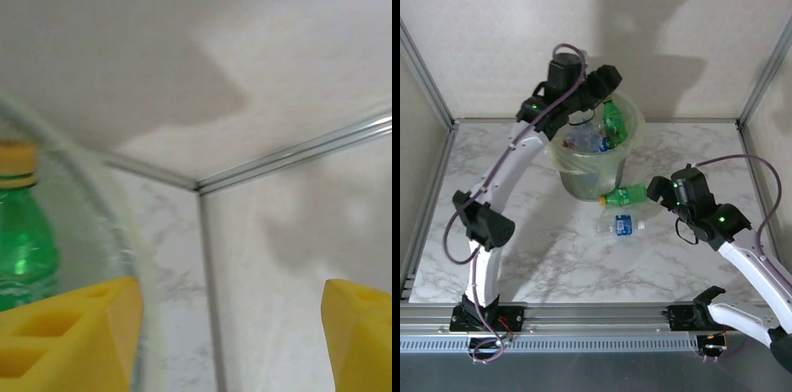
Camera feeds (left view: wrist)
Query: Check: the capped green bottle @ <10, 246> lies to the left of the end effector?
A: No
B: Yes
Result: B: Yes
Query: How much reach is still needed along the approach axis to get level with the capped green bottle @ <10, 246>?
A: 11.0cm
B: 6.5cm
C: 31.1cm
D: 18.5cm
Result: B: 6.5cm
